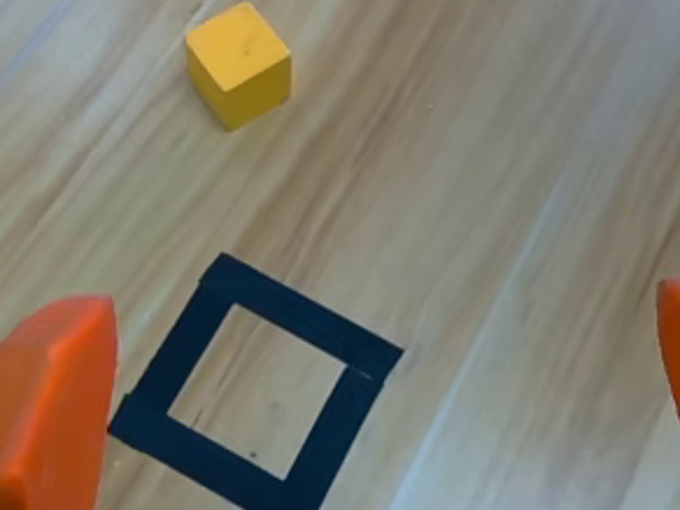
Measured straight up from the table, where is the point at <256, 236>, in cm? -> It's 0.0 cm up.
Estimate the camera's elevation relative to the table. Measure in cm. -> The camera is at 42.1 cm.
